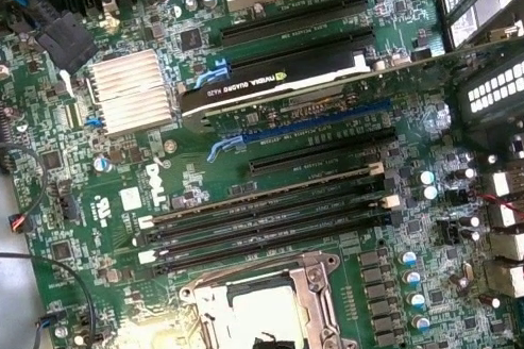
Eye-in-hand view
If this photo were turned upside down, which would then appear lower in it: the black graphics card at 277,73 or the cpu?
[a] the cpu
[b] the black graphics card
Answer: b
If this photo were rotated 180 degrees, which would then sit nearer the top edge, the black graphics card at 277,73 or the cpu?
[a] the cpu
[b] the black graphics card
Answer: a
